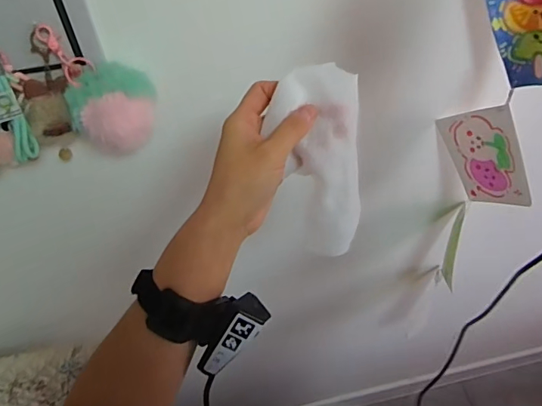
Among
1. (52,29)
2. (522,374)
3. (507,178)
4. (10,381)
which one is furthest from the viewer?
(522,374)

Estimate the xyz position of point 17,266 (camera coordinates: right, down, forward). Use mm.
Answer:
(-839, 209, 1553)

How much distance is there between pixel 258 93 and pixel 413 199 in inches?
21.33

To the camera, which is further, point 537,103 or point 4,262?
point 4,262

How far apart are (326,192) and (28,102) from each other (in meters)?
0.331

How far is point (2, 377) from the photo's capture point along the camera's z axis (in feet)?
2.430

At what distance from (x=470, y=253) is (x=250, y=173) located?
0.524m

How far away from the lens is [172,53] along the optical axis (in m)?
0.526

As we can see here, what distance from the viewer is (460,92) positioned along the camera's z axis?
2.099 ft

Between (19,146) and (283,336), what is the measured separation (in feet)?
2.713

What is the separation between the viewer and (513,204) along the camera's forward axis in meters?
0.660

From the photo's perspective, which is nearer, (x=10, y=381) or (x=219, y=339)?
(x=219, y=339)

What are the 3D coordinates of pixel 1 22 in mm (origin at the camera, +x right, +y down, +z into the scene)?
(-258, -173, 449)

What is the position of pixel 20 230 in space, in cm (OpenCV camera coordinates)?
(-78.6, 8.6, 146.7)

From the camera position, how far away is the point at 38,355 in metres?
0.765

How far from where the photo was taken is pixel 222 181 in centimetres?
35.0

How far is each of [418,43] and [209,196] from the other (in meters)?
0.397

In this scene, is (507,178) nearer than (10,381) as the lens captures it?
Yes

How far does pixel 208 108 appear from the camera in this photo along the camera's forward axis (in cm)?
57.2

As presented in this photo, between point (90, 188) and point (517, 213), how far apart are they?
34.00 inches

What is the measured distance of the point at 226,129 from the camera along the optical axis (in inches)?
14.12

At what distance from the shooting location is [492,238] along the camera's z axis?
69.8 cm

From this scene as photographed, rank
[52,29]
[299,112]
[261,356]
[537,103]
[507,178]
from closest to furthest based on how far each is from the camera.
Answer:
[299,112] < [52,29] < [537,103] < [507,178] < [261,356]
